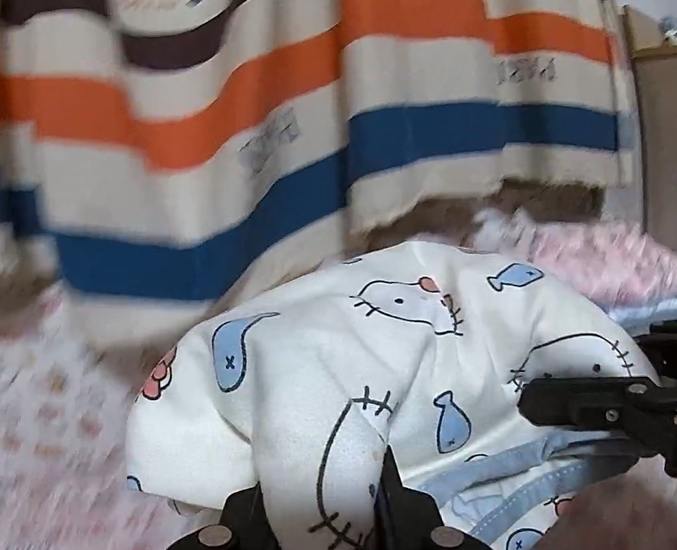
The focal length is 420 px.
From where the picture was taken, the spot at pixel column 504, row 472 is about 4.8 inches away.
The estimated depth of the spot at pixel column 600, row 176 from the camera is 20.7 inches.
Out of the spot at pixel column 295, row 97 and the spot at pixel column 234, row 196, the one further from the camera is the spot at pixel column 295, row 97.
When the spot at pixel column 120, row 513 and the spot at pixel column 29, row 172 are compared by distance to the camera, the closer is the spot at pixel column 120, row 513.
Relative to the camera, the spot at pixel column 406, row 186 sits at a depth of 16.1 inches.
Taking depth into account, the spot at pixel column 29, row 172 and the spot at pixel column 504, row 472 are 20.1 inches apart.
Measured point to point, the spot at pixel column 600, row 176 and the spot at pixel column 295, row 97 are 17.2 inches apart.
